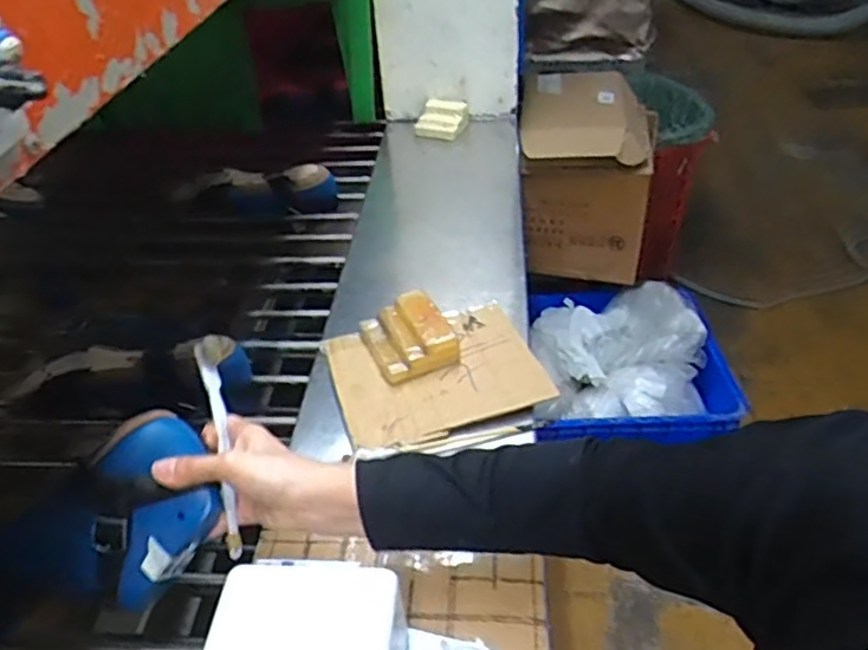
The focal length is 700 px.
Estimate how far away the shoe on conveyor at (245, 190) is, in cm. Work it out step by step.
Edges: (171, 197), (338, 187)
Real size ≈ 26.8 cm
Apparent size = √((338 - 171)² + (197 - 187)²) = 167 px
Distance = focal length · real size / apparent size = 700 · 26.8 / 167 = 112.3 cm
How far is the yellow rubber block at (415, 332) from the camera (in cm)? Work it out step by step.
Edges: (398, 295), (442, 369)
Real size ≈ 9.1 cm
Apparent size = √((442 - 398)² + (369 - 295)²) = 86 px
Distance = focal length · real size / apparent size = 700 · 9.1 / 86 = 74.1 cm
